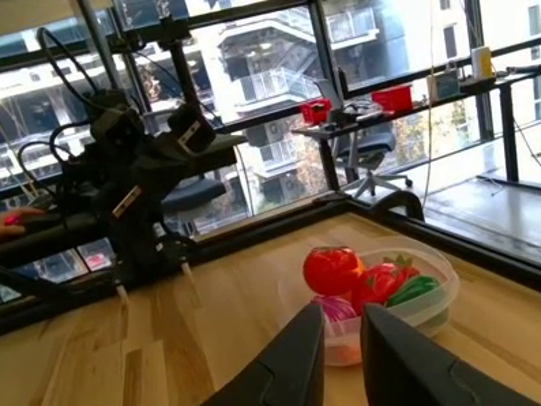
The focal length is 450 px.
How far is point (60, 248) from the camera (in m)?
0.77
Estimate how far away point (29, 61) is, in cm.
318.1
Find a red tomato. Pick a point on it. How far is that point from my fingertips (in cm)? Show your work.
Where the fingertips would meet: at (351, 325), depth ≈ 10.9 cm
Red tomato: at (331, 264), depth ≈ 42.8 cm
Ahead = object depth - fingertip depth = 42.8 - 10.9 = 31.9 cm
Right of the fingertips ≈ 1.2 cm
Down from the fingertips ≈ -0.3 cm
Straight-line distance = sqrt(ahead^2 + right^2 + down^2) = sqrt(31.9^2 + 1.2^2 + (-0.3)^2) = 31.9 cm
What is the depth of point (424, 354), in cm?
7.8
